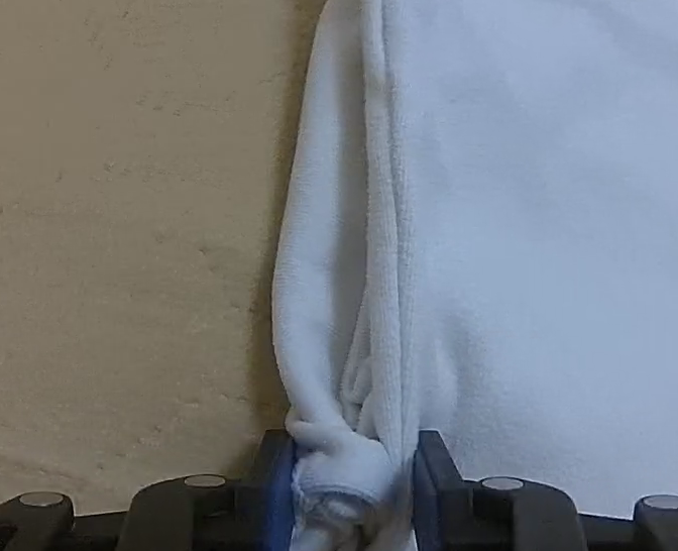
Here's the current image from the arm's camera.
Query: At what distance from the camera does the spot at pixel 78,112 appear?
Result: approximately 22.0 centimetres
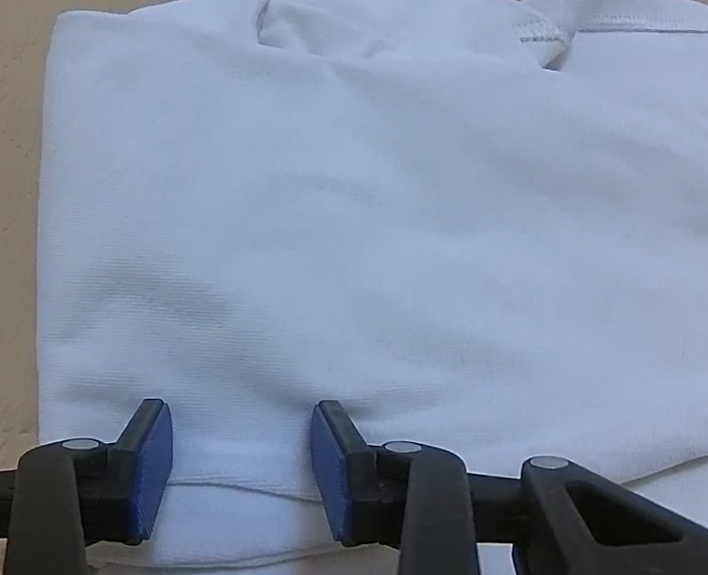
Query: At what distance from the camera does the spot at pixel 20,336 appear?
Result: approximately 18.3 centimetres
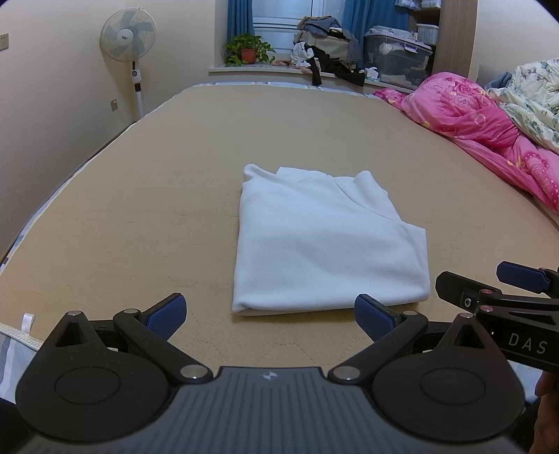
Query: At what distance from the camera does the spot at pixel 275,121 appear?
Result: approximately 86.6 centimetres
